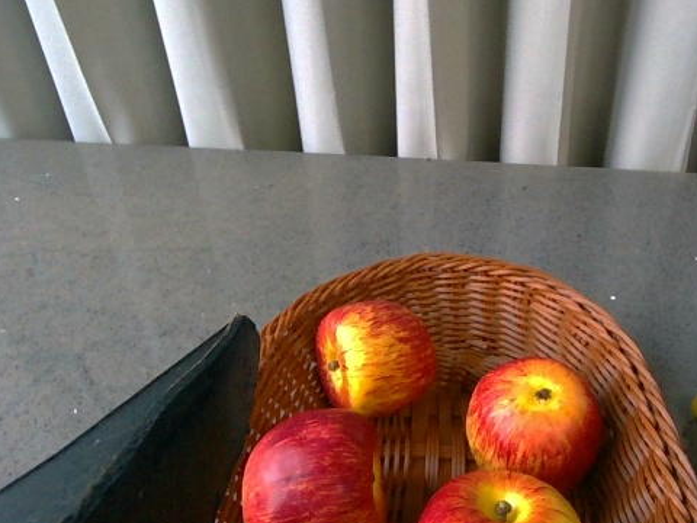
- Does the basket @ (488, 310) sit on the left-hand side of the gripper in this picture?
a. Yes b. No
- b.
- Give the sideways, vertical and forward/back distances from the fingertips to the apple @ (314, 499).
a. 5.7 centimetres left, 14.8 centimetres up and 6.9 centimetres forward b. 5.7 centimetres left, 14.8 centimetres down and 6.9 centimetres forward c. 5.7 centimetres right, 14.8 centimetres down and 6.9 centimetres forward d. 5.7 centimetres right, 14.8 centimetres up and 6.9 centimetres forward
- b.
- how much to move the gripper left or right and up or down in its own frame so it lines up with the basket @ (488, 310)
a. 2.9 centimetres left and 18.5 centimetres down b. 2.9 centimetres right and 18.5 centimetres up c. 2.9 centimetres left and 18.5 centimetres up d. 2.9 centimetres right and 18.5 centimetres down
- d.
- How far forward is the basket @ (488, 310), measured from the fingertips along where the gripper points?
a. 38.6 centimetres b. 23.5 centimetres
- b.
